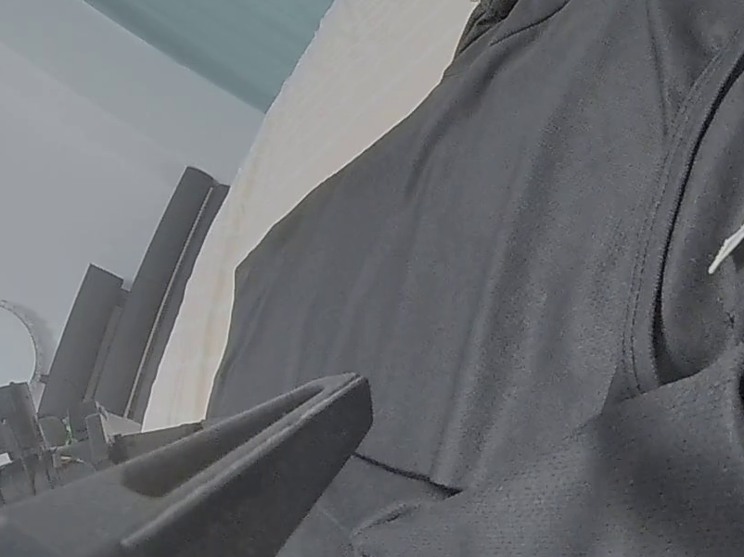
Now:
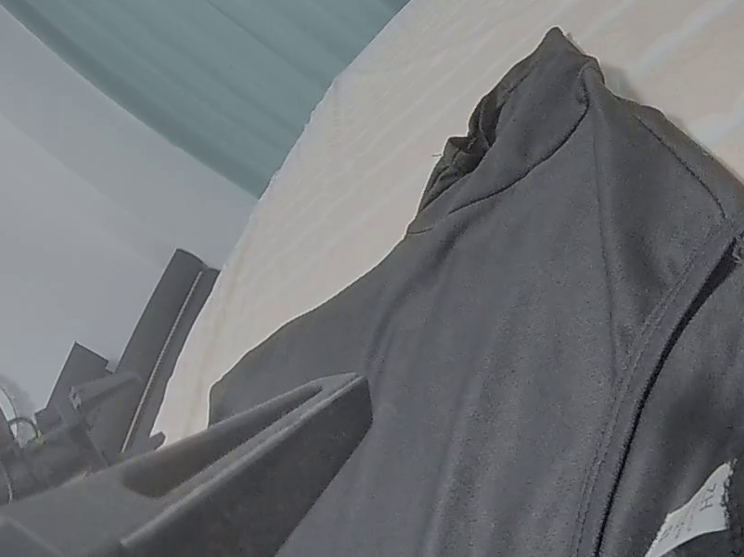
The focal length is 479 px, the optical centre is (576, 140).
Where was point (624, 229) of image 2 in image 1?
[671, 16]
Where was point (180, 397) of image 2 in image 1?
[201, 292]
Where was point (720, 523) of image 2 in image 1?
out of view
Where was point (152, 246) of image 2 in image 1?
[162, 166]
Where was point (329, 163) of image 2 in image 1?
[348, 54]
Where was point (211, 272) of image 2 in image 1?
[222, 187]
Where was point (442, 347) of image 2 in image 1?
[487, 157]
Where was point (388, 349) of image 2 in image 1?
[428, 176]
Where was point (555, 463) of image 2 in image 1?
[610, 220]
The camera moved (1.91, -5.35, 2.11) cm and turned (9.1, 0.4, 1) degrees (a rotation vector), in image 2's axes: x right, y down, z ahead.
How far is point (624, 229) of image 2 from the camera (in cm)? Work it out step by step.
In image 1: (671, 16)
Lens distortion: small
Corrected for the turn = (671, 16) rotated by (-9.1, -0.4, -1) degrees = (663, 93)
Parallax in y = 93 - 229 = -136 px
Pixels from centre = 93 - 140 = -47 px
Depth = (focal length * move down - pixels from centre * move ahead) / parallax = (479 * (-5.35) - (-47) * 2.11) / (-136) = (-2562.65 - (-99.17)) / (-136) = -2463.48 / (-136) = 18.1 cm
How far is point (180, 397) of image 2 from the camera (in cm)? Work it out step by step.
In image 1: (201, 292)
Lens distortion: too large to triangulate
Depth ~ 60.7 cm
